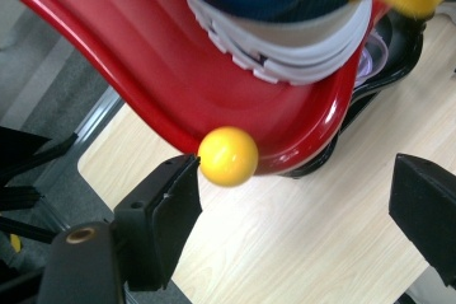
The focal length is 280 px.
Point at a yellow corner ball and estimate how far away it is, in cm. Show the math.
Pixel: (228, 155)
Opposite edges: (228, 127), (228, 186)
Span in pixels = 186 − 127 = 59 px
True span ≈ 3.0 cm
Distance = focal length × true span ÷ span in pixels = 280 × 3.0 ÷ 59 = 14.2 cm
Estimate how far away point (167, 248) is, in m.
0.074
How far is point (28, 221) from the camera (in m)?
1.320
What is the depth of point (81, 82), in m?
1.350
